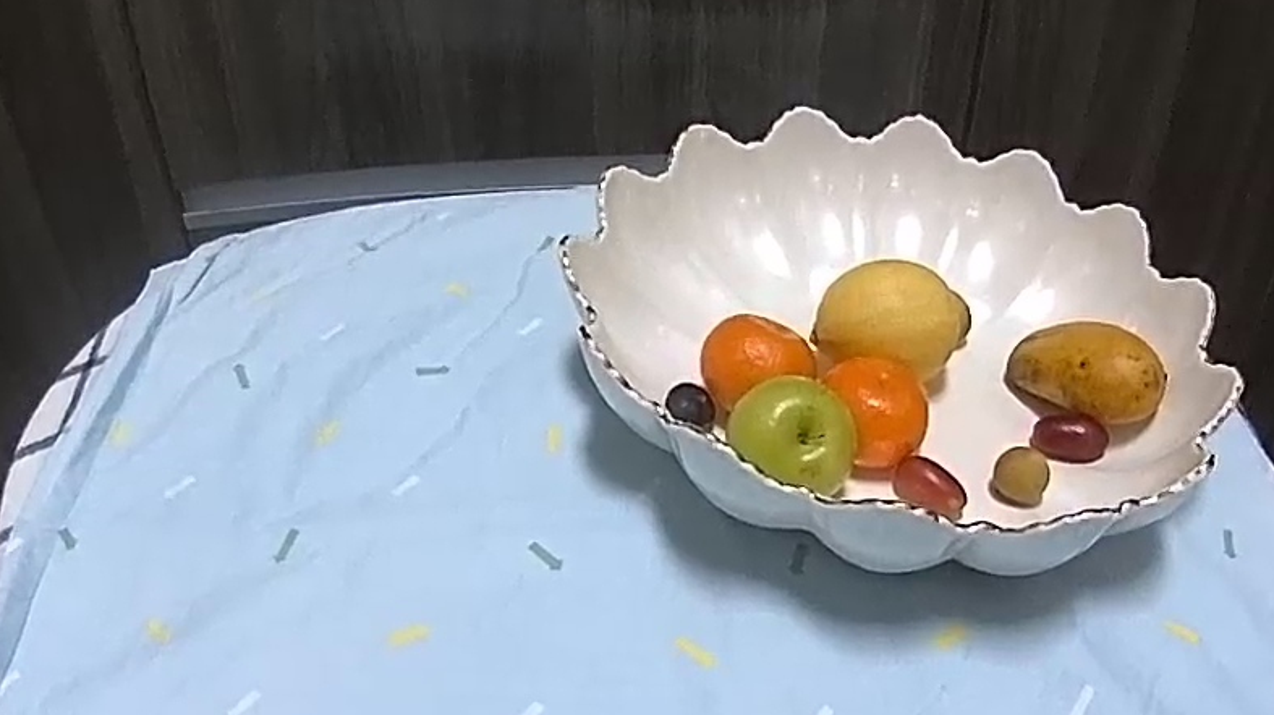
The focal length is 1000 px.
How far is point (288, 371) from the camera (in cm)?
45.3
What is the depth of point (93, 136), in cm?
65.9
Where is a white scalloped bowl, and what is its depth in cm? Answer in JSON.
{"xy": [850, 194], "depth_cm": 46.8}
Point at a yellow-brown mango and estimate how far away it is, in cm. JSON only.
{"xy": [1083, 372], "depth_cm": 35.8}
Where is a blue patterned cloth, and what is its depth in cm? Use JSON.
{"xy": [462, 678], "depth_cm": 33.3}
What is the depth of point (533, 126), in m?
0.660
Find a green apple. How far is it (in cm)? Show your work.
Pixel: (792, 431)
Edges: (736, 404), (852, 457)
Apparent span = √((852 − 736)² + (457 − 404)²) = 128 px
Actual span ≈ 4.6 cm
Depth = focal length × actual span ÷ apparent span = 1000 × 4.6 ÷ 128 = 35.9 cm
